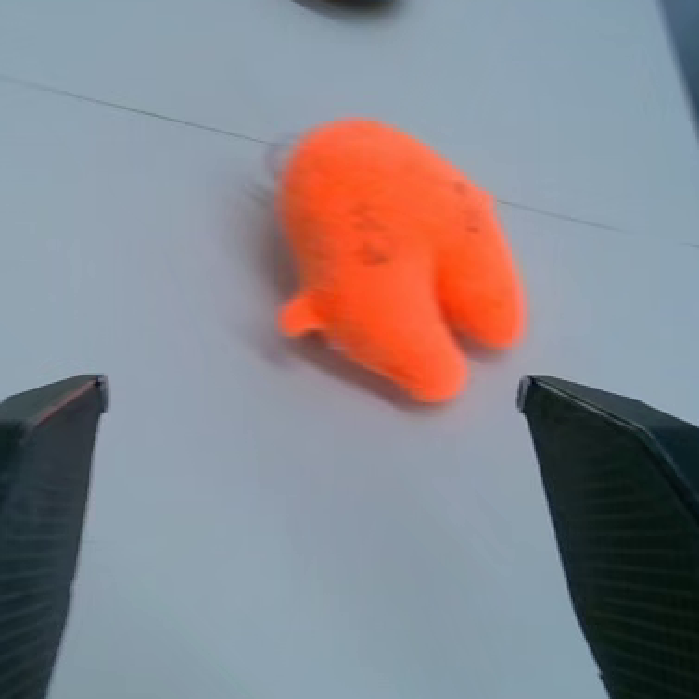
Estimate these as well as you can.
The orange plush toy has a width of 0.10 m.
The range from the camera to the orange plush toy is 0.23 m.
